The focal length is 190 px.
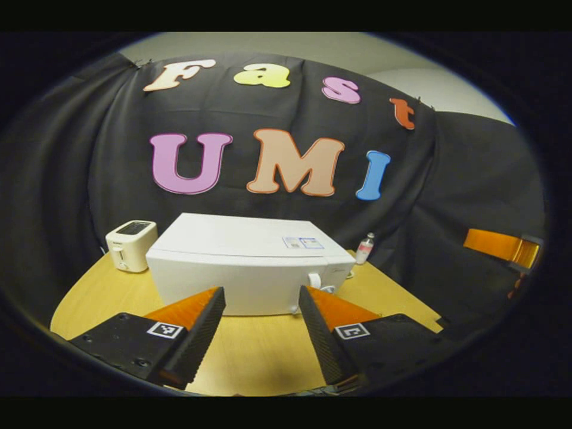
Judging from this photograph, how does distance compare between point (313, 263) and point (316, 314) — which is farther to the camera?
point (313, 263)

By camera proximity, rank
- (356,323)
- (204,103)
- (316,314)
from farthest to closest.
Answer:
(204,103), (316,314), (356,323)

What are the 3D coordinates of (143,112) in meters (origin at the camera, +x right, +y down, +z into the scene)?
(-0.544, -0.468, 0.487)

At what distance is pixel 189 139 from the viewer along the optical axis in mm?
567

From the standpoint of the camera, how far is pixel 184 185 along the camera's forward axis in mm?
601

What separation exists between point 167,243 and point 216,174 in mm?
372

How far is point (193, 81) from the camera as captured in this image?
499 millimetres

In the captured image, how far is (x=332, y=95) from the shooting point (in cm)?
61.4

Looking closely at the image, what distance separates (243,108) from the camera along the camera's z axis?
579 millimetres

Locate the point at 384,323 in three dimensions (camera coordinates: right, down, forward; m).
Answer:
(0.051, 0.060, 0.071)

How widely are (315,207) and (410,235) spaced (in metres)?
0.536

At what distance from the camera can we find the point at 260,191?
0.658 metres

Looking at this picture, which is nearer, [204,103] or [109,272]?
[109,272]

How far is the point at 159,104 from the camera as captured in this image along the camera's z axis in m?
0.498

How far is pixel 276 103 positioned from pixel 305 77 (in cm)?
22.6

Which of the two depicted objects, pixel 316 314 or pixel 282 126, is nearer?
pixel 316 314

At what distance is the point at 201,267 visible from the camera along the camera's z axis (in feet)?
0.982

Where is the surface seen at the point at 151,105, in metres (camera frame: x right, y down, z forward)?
(-0.508, -0.501, 0.488)

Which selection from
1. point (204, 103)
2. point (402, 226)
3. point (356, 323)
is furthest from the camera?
point (402, 226)

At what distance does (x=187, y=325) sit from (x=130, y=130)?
82.7 cm

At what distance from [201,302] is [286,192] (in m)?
0.606

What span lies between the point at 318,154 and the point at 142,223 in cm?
71.7

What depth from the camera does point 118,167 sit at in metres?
0.509
